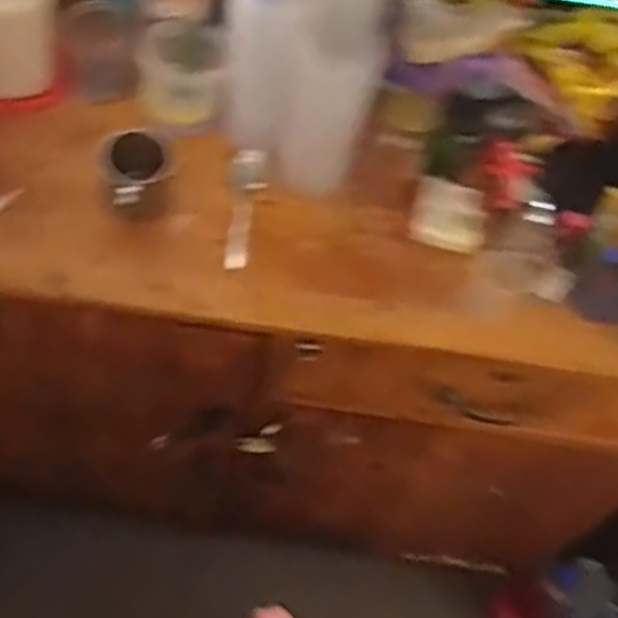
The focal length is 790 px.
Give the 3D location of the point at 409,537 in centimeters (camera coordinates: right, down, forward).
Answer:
(15.7, 37.0, 137.0)

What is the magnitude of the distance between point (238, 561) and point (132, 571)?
0.892ft

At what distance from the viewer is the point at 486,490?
1202mm

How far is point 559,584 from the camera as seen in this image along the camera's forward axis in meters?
1.445

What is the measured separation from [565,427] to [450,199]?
30.3cm

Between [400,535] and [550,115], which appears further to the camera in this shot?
[400,535]

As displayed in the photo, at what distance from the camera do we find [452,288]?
0.902 m

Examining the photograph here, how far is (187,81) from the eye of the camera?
3.091 feet

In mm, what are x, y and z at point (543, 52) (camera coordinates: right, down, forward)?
(287, -320, 999)

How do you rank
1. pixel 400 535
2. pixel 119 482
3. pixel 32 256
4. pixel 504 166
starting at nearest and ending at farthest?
pixel 32 256 → pixel 504 166 → pixel 119 482 → pixel 400 535

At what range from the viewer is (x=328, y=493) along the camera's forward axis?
128.3 centimetres

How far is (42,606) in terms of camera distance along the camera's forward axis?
1076mm

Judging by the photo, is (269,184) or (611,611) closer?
(269,184)

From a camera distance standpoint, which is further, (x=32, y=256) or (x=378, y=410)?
(x=378, y=410)

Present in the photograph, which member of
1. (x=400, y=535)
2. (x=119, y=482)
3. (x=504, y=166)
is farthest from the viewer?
(x=400, y=535)

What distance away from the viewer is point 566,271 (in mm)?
903

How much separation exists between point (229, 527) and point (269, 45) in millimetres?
804

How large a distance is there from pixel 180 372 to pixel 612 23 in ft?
2.225

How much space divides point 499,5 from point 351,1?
0.834ft

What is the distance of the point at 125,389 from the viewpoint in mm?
989

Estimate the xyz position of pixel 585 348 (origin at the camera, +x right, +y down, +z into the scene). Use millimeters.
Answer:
(294, 39, 908)

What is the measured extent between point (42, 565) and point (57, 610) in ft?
0.203

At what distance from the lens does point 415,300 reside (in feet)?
2.946
